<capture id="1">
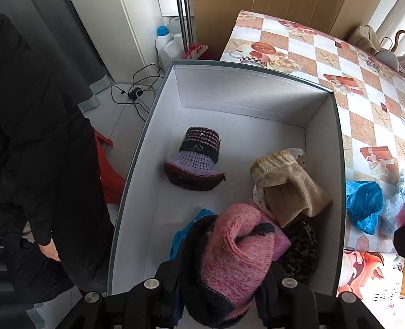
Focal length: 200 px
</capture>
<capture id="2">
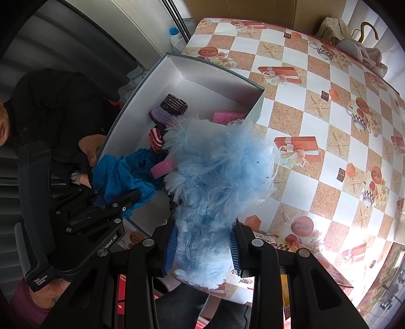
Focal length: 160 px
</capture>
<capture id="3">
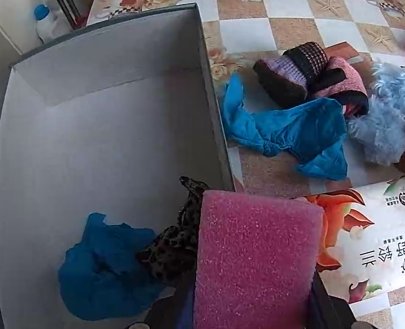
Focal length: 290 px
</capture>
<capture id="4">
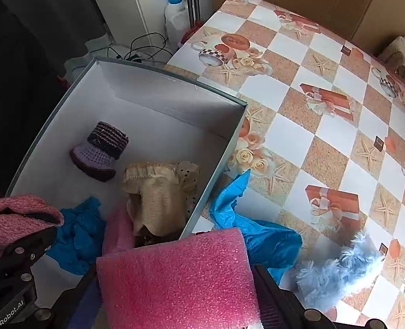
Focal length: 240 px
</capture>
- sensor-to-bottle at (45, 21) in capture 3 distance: 0.90 m
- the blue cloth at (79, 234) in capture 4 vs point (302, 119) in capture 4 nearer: the blue cloth at (79, 234) in capture 4
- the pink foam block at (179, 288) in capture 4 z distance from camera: 0.09 m
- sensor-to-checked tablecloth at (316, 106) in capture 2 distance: 0.25 m
